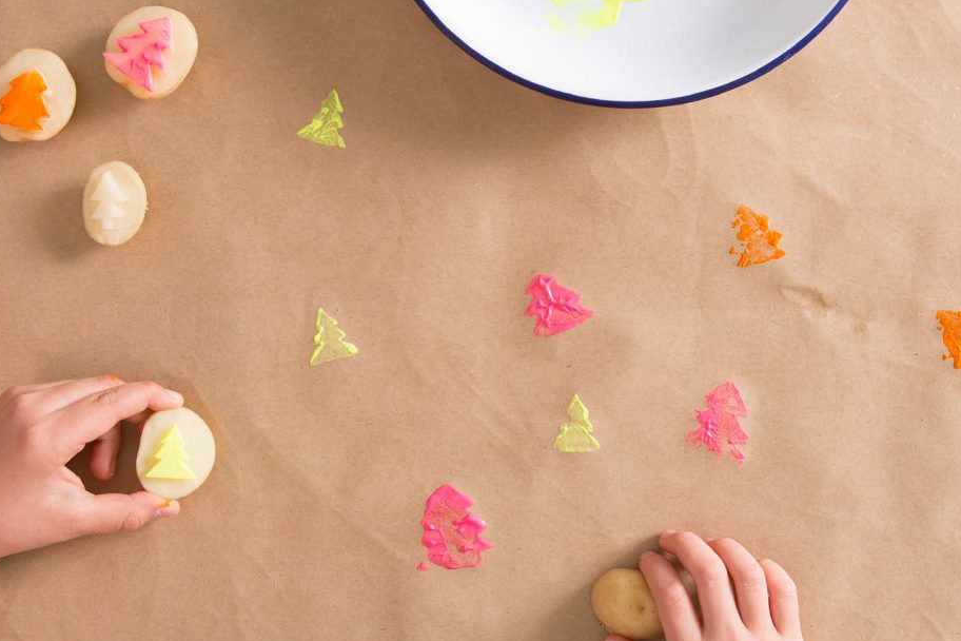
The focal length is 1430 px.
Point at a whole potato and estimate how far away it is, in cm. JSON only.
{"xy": [625, 605], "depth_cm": 63.2}
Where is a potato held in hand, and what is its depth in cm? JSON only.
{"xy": [174, 452], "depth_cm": 62.8}
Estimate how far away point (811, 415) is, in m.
0.643
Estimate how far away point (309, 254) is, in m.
0.647
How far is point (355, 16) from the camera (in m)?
0.647
